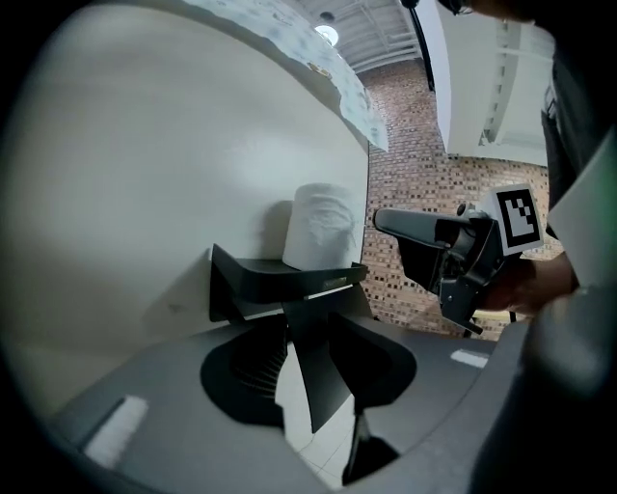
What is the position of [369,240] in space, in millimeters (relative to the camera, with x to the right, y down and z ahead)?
(856, -73, 1981)

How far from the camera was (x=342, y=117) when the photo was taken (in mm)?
318

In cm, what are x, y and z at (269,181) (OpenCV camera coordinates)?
(-5.7, -9.1, 19.2)

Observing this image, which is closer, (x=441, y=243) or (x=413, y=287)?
(x=441, y=243)

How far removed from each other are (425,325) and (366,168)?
1.81 m

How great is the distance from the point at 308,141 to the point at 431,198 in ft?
6.63

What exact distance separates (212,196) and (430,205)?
2.14m

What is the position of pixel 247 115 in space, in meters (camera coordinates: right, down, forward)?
(-0.086, -0.180, 0.151)

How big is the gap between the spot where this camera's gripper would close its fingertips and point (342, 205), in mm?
117

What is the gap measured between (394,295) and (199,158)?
79.41 inches

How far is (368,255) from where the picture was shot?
76.80 inches

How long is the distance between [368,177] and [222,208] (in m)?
0.46

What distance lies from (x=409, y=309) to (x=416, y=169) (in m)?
1.88

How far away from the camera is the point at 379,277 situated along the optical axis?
1.79 m

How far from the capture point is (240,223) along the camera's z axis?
170mm

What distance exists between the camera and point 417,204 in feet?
5.26

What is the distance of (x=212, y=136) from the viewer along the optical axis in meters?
0.13

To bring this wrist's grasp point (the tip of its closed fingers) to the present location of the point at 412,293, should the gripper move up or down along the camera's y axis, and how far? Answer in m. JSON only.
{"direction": "down", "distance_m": 0.510}

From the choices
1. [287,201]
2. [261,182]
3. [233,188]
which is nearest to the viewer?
[233,188]

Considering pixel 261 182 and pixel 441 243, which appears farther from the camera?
pixel 261 182

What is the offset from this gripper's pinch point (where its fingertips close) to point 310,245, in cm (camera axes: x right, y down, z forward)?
(-0.6, -5.4, 4.6)

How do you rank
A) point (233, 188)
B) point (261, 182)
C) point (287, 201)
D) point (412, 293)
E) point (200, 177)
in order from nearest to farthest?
1. point (200, 177)
2. point (233, 188)
3. point (261, 182)
4. point (287, 201)
5. point (412, 293)

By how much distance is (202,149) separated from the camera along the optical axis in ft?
0.41

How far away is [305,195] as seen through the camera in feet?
0.54

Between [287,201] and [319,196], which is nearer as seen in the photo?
[319,196]

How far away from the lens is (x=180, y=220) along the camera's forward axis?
0.12 meters

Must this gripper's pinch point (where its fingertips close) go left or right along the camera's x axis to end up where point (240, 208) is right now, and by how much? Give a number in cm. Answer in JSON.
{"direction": "left", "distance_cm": 9.3}
